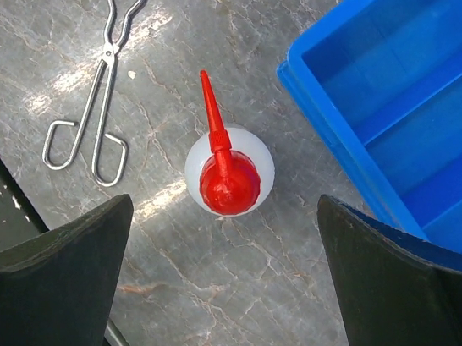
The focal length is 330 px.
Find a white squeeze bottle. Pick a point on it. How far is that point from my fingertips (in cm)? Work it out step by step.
Where the fingertips would meet: pixel (223, 206), depth ≈ 14.9 cm
White squeeze bottle: pixel (230, 167), depth ≈ 16.5 cm
Forward = object depth - fingertip depth = 16.5 - 14.9 = 1.6 cm
Right of the fingertips ≈ 0.3 cm
Down from the fingertips ≈ -1.7 cm
Total distance = √(forward² + right² + down²) = √(1.6² + 0.3² + (-1.7)²) = 2.4 cm
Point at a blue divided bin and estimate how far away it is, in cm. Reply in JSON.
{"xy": [393, 76], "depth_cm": 29.4}
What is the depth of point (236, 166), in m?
0.17
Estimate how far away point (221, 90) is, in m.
0.30
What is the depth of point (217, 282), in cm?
32.9
